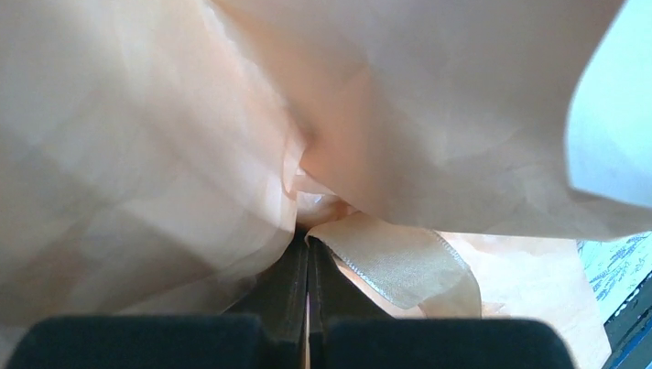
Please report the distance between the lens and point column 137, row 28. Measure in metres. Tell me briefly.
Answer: That's 0.096 meters.
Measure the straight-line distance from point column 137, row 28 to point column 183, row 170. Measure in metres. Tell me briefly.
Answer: Roughly 0.037 meters.
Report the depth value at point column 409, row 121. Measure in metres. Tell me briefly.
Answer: Estimated at 0.116 meters.
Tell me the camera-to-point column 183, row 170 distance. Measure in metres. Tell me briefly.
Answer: 0.105 meters.
